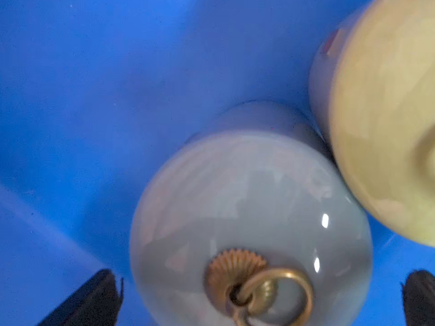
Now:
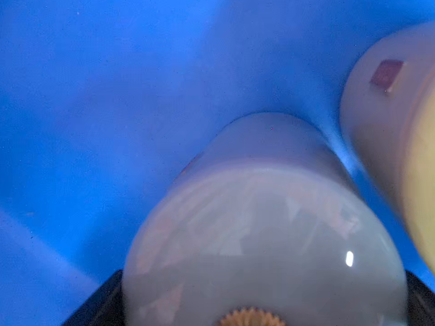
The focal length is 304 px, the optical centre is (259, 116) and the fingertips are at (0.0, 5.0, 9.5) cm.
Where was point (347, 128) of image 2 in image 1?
[312, 100]
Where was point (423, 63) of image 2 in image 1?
[349, 26]
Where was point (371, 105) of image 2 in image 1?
[320, 72]
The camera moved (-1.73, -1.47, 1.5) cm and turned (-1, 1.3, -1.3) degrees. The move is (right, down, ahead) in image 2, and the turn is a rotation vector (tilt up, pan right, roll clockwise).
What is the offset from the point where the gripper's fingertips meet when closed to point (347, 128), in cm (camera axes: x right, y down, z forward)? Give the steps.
Same point in image 1: (312, 100)
Lens distortion: small
With the camera's turn undone = (312, 100) rotated by (1, -1.3, 1.3) degrees = (305, 96)
Parallax in x = 305 - 347 = -42 px
Pixels from centre = 305 - 259 = 46 px
Depth = (focal length · move right - pixels from centre · move ahead) / parallax = (304 · (-1.73) - 46 · 1.5) / (-42) = (-525.92 - 69) / (-42) = -594.92 / (-42) = 14.2 cm
Right of the camera = (x - centre x) · depth / focal length = (347 - 259) · 14.2 / 304 = 4.1 cm
Down from the camera = (y - centre y) · depth / focal length = (128 - 116) · 14.2 / 304 = 0.6 cm
Offset = (right, down, depth) - fingertips = (4.1, 0.6, 14.2) - (0.0, 5.0, 9.5) = (4.1, -4.4, 4.7) cm
If I closed now, would that point be between the fingertips? no
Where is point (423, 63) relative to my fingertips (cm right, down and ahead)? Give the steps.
Same point in image 1: (349, 26)
Lens distortion: small
With the camera's turn undone = (349, 26) rotated by (1, -1.3, 1.3) degrees = (344, 23)
Parallax in x = 344 - 423 = -79 px
Pixels from centre = 344 - 259 = 85 px
Depth = (focal length · move right - pixels from centre · move ahead) / parallax = (304 · (-1.73) - 85 · 1.5) / (-79) = (-525.92 - 127.5) / (-79) = -653.42 / (-79) = 8.3 cm
Right of the camera = (x - centre x) · depth / focal length = (423 - 259) · 8.3 / 304 = 4.5 cm
Down from the camera = (y - centre y) · depth / focal length = (63 - 116) · 8.3 / 304 = -1.4 cm
Offset = (right, down, depth) - fingertips = (4.5, -1.4, 8.3) - (0.0, 5.0, 9.5) = (4.5, -6.4, -1.2) cm
If I closed now, would that point be between the fingertips? no
